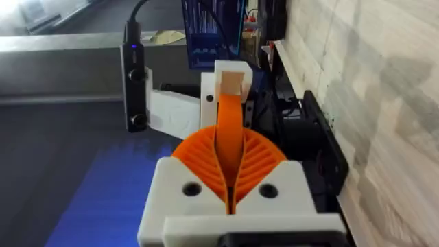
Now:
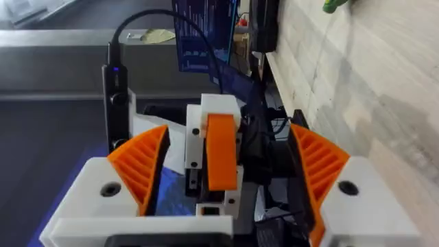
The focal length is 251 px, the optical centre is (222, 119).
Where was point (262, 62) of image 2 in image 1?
[271, 56]
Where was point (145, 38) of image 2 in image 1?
[155, 39]
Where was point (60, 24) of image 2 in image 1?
[73, 29]
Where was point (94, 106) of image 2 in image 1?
[107, 107]
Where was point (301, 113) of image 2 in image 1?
[311, 93]
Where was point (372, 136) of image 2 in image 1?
[380, 98]
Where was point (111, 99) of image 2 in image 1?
[129, 75]
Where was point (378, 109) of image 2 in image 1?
[385, 70]
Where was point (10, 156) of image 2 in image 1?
[28, 156]
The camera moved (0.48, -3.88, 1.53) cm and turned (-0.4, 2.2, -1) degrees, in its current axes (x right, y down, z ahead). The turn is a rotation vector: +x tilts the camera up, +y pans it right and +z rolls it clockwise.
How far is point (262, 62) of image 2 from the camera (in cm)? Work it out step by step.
Match in image 1: (271, 56)
Lens distortion: small
With the camera's turn undone = (271, 56) rotated by (0.4, -2.2, 1) degrees = (262, 55)
Shift in y = 55 - 62 = -7 px, too small to triangulate
Depth: about 144.7 cm
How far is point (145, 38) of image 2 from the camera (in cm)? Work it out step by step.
Match in image 1: (155, 39)
Lens distortion: small
With the camera's turn undone = (155, 39) rotated by (0.4, -2.2, 1) degrees = (146, 35)
Shift in y = 35 - 38 = -3 px, too small to triangulate
Depth: about 318.6 cm
